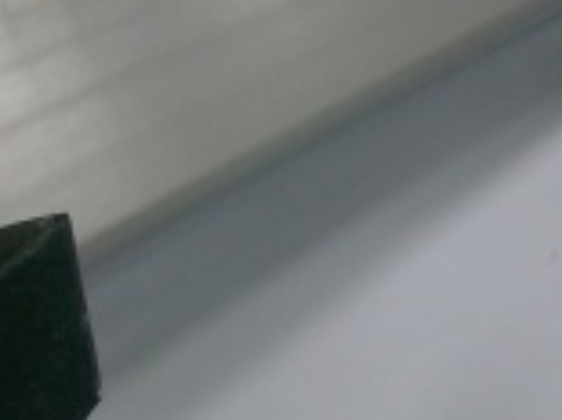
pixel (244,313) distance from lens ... 0.239 metres
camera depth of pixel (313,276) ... 0.247 metres
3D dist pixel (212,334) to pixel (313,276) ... 0.036 metres
